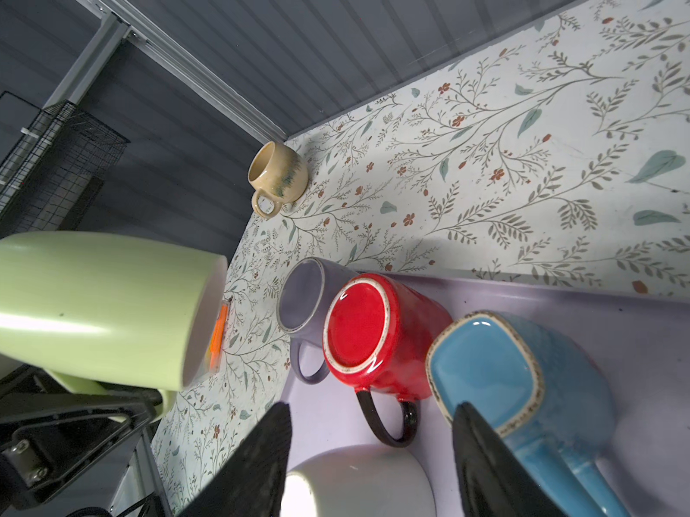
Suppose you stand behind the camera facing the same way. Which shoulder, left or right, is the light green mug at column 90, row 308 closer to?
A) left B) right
A)

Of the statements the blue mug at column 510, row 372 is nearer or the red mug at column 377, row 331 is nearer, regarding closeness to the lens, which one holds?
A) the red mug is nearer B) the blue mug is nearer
B)

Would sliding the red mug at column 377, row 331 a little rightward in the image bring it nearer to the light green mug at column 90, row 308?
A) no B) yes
A)

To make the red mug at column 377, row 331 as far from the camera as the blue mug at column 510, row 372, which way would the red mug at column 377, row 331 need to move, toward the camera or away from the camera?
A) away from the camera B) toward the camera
B)

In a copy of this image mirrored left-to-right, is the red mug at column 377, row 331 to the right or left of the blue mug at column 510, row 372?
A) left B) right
B)

